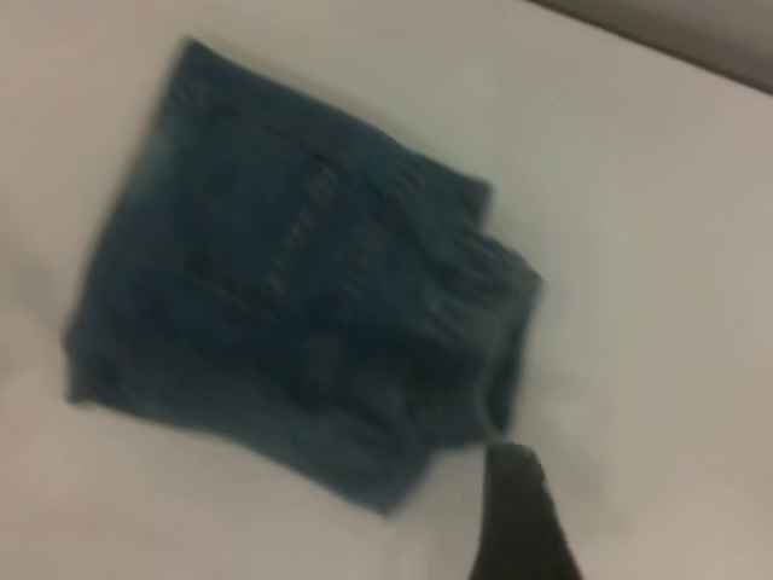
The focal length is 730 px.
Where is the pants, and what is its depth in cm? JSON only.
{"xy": [290, 302], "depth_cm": 45.9}
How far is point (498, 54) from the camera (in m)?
0.51
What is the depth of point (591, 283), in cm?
48.7
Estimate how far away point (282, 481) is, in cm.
46.7
